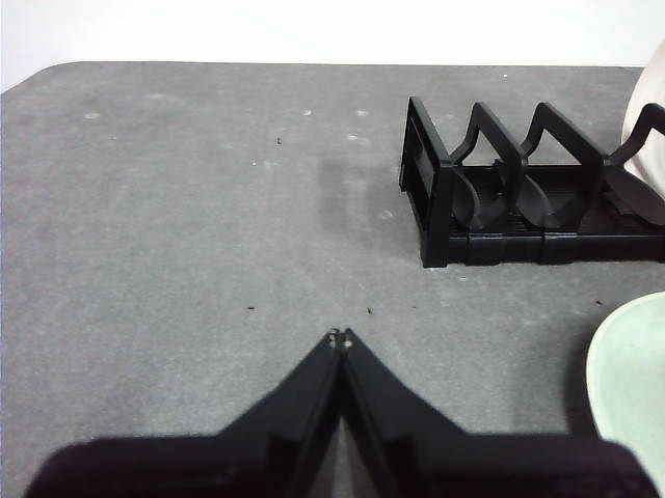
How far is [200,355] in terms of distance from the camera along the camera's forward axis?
0.258 metres

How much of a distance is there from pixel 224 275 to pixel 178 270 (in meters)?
0.032

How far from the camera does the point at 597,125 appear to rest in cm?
53.6

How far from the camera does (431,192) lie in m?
0.300

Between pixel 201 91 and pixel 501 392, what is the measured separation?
0.508 m

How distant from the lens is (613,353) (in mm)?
246

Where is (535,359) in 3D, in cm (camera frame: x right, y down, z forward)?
(10.8, 6.1, 26.2)

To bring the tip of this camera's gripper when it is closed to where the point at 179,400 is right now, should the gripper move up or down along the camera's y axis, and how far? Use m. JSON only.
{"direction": "down", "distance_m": 0.048}

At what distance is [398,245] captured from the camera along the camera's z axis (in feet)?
1.127

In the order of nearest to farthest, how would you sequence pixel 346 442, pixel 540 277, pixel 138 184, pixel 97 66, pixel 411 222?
1. pixel 346 442
2. pixel 540 277
3. pixel 411 222
4. pixel 138 184
5. pixel 97 66

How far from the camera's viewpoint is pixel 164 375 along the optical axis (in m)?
0.247

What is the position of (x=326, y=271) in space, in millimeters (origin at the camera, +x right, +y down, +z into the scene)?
(-9, 15, 317)

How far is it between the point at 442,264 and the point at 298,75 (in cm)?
43.3

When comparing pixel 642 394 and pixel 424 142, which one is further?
pixel 424 142

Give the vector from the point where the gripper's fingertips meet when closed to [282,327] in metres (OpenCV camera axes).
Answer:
(-0.034, 0.019, 0.143)

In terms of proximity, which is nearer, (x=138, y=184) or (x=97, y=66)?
(x=138, y=184)

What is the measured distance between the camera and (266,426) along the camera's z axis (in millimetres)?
80

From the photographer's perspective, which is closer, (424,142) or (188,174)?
(424,142)

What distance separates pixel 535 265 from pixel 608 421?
13.8cm

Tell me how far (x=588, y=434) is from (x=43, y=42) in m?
0.789

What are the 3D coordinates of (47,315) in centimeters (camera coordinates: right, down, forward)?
(-17.2, 3.9, 27.9)

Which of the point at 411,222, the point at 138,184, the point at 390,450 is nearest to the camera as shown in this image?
the point at 390,450

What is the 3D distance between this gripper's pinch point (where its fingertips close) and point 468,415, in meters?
0.130

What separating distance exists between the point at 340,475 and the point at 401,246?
17.5 centimetres

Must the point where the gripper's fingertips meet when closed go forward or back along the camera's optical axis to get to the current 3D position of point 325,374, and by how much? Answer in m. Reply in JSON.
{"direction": "back", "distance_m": 0.032}

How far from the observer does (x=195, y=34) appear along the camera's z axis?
66.7cm

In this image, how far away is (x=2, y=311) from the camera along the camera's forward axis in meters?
0.280
